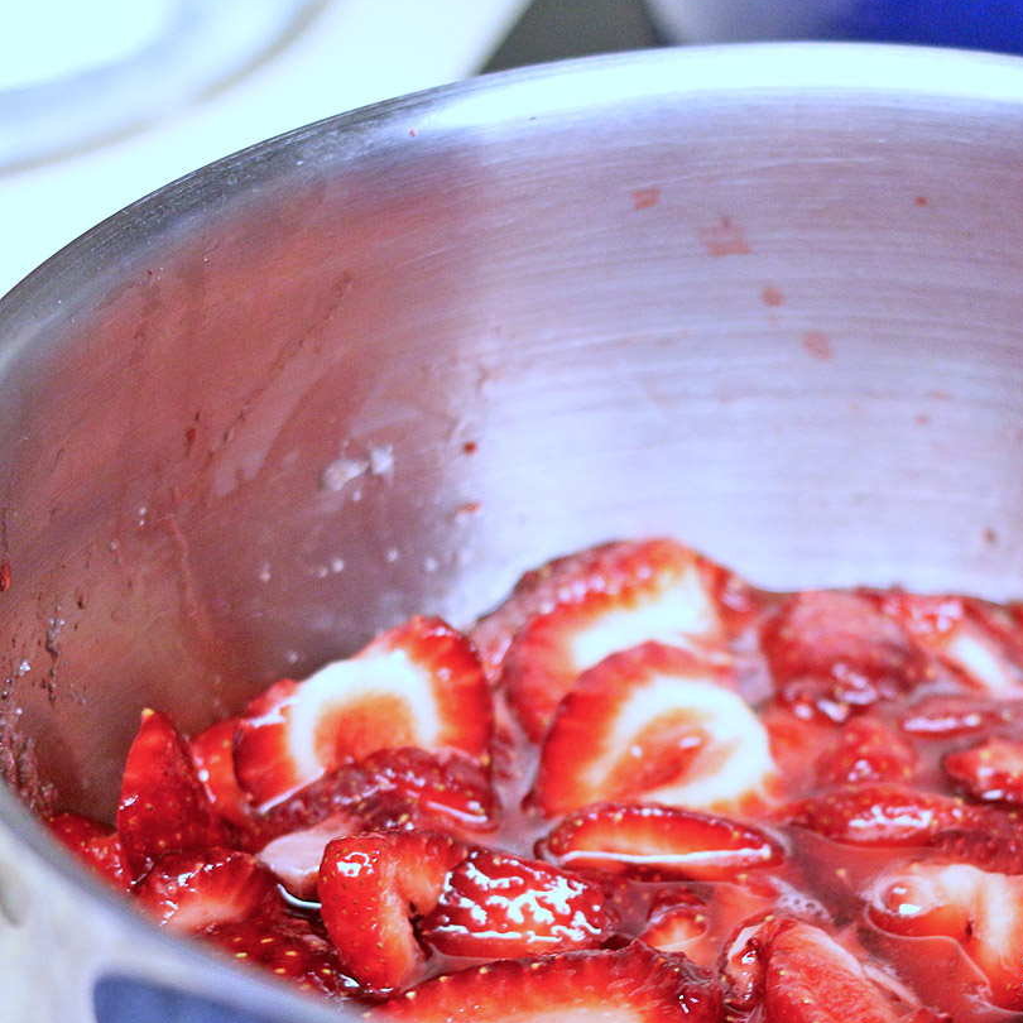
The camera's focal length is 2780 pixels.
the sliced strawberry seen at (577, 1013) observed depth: 32 cm
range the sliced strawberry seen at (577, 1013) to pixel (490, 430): 13 cm
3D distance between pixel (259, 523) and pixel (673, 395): 7 cm
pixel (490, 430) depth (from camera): 42 cm
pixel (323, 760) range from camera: 40 cm
